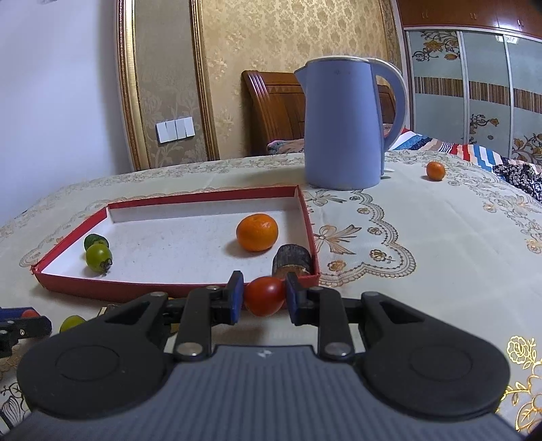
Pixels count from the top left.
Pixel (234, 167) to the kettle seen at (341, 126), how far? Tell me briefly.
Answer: About 12.2 inches.
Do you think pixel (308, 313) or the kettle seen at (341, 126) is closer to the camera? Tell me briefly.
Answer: Pixel (308, 313) is the nearer one.
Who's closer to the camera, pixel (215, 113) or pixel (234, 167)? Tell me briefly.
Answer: Closer: pixel (234, 167)
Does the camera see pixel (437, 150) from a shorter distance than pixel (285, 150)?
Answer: no
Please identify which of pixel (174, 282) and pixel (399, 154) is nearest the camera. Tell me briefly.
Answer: That would be pixel (174, 282).
